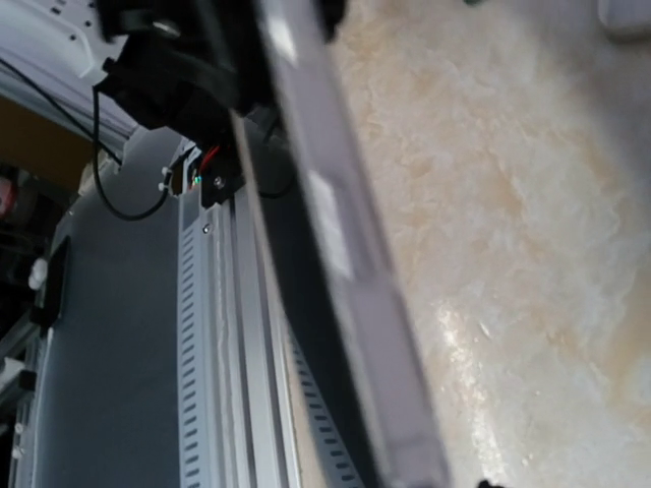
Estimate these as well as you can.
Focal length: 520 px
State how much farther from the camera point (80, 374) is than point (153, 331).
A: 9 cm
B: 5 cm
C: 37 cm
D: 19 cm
A
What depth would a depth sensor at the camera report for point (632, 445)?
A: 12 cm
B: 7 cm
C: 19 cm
C
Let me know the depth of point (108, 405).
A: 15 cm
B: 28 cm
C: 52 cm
C
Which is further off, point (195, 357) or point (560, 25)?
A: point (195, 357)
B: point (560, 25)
A
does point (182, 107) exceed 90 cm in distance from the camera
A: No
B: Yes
A
